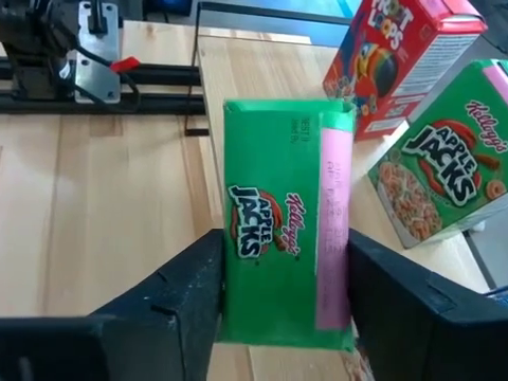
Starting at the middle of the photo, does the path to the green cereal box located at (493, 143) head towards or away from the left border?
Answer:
away from
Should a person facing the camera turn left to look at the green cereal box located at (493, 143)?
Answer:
yes
